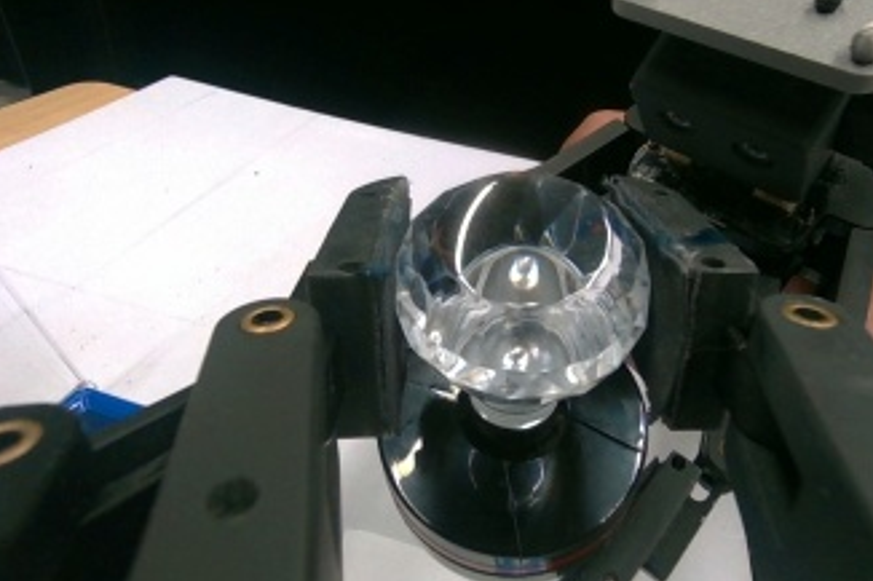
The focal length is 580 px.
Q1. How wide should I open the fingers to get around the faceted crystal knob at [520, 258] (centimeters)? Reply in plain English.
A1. The faceted crystal knob at [520, 258] is roughly 4.0cm across.

